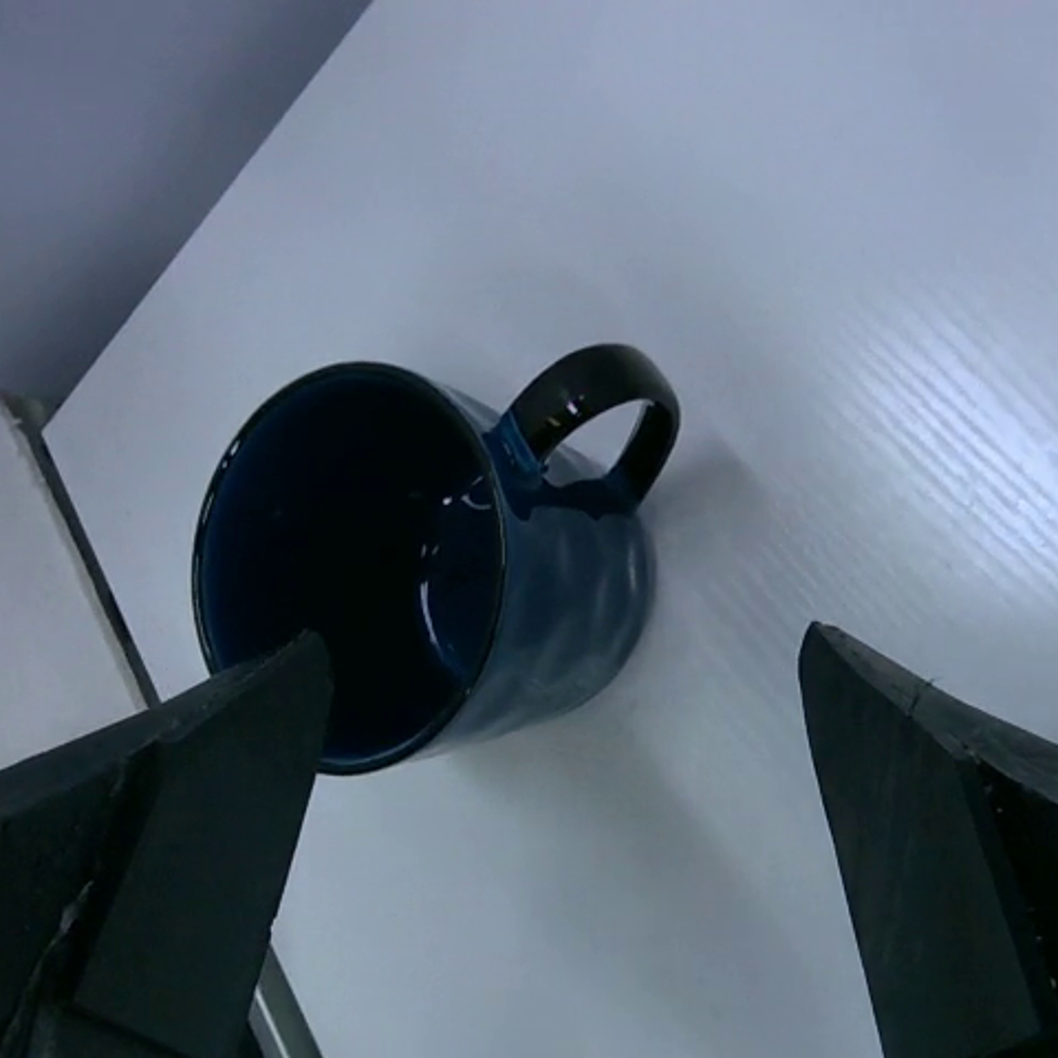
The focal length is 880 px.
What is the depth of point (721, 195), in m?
0.26
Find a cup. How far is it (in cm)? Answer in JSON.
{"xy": [466, 563], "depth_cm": 26.8}
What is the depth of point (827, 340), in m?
0.23
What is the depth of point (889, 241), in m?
0.23
